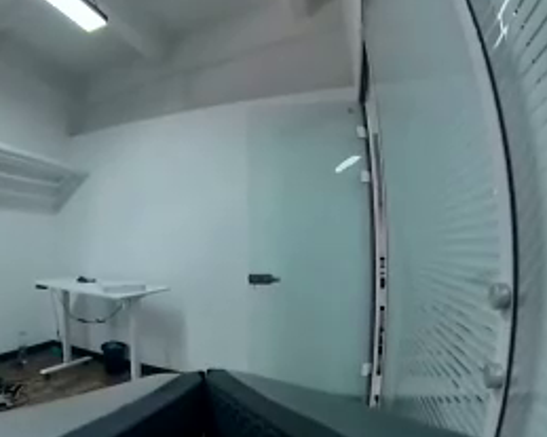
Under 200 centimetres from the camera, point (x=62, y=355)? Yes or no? No.
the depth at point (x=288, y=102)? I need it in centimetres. 245 centimetres.
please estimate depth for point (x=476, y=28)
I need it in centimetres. 38 centimetres.
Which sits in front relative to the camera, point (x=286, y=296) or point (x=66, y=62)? Point (x=286, y=296).
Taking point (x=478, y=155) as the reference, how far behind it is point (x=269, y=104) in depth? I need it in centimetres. 201 centimetres.
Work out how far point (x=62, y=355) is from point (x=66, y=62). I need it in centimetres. 321 centimetres.
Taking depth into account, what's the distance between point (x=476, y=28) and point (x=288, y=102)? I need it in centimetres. 218 centimetres.
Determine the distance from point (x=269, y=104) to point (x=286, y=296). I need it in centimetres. 147 centimetres.
